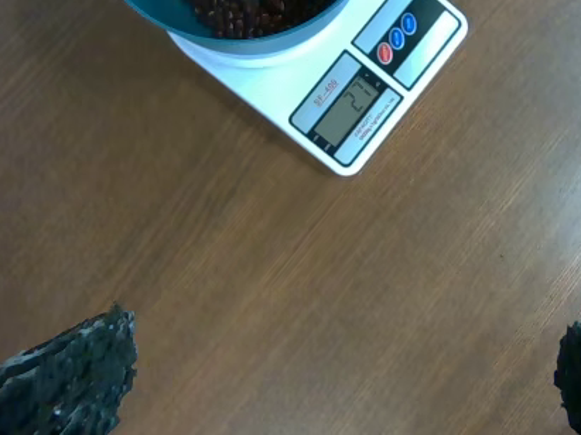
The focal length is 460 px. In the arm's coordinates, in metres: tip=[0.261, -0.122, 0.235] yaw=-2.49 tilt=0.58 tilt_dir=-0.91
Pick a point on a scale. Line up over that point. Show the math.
Scale: at (335, 88)
Going straight down, the gripper lands at: (354, 267)
Offset right in the picture ≈ -0.014 m
Offset up in the picture ≈ 0.128 m
Picture right, in the arm's axes = (cos(yaw), sin(yaw)) = (cos(-2.49), sin(-2.49)) = (-0.795, -0.606)
Picture up, in the arm's axes = (-sin(yaw), cos(yaw)) = (0.606, -0.795)
Move = offset right × picture right + offset up × picture up = -0.014 × (-0.795, -0.606) + 0.128 × (0.606, -0.795) = (0.089, -0.093) m
Target = tip + move = (0.261, -0.122) + (0.089, -0.093) = (0.350, -0.215) m
Distance to move = √(0.089² + (-0.093)²) = 0.129 m
Already lined up (within 0.02 m)? 0.129 ≥ 0.02, so no
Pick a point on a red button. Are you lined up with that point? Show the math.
Red button: at (386, 54)
Going straight down, the gripper lands at: (354, 267)
Offset right in the picture ≈ 0.023 m
Offset up in the picture ≈ 0.155 m
Picture right, in the arm's axes = (cos(yaw), sin(yaw)) = (cos(-2.49), sin(-2.49)) = (-0.795, -0.606)
Picture up, in the arm's axes = (-sin(yaw), cos(yaw)) = (0.606, -0.795)
Move = offset right × picture right + offset up × picture up = 0.023 × (-0.795, -0.606) + 0.155 × (0.606, -0.795) = (0.076, -0.137) m
Target = tip + move = (0.261, -0.122) + (0.076, -0.137) = (0.337, -0.259) m
Distance to move = √(0.076² + (-0.137)²) = 0.157 m
Lined up (within 0.02 m)? 0.157 ≥ 0.02, so no
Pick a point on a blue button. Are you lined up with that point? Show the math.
Blue button: at (407, 23)
Going straight down, the gripper lands at: (354, 267)
Offset right in the picture ≈ 0.038 m
Offset up in the picture ≈ 0.178 m
Picture right, in the arm's axes = (cos(yaw), sin(yaw)) = (cos(-2.49), sin(-2.49)) = (-0.795, -0.606)
Picture up, in the arm's axes = (-sin(yaw), cos(yaw)) = (0.606, -0.795)
Move = offset right × picture right + offset up × picture up = 0.038 × (-0.795, -0.606) + 0.178 × (0.606, -0.795) = (0.078, -0.165) m
Target = tip + move = (0.261, -0.122) + (0.078, -0.165) = (0.339, -0.287) m
Distance to move = √(0.078² + (-0.165)²) = 0.183 m
Lined up (within 0.02 m)? 0.183 ≥ 0.02, so no
